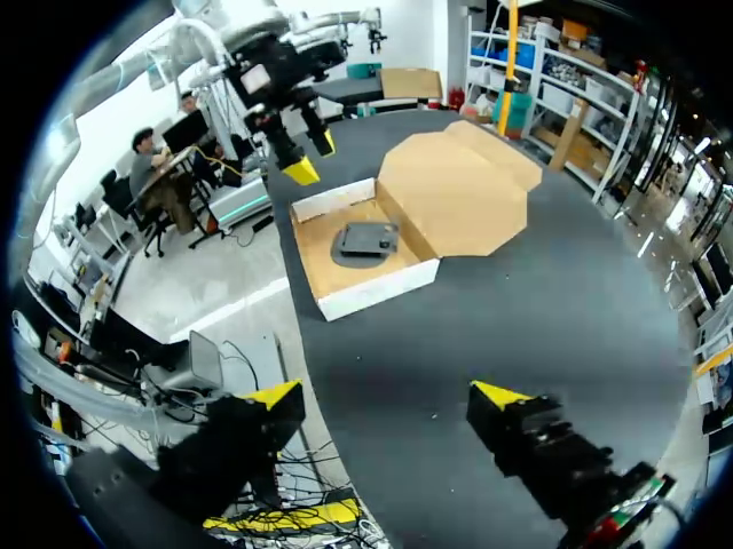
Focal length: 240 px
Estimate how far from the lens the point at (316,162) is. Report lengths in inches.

about 20 in

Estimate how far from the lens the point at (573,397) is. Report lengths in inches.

about 8 in

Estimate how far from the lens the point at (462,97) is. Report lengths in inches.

about 98 in

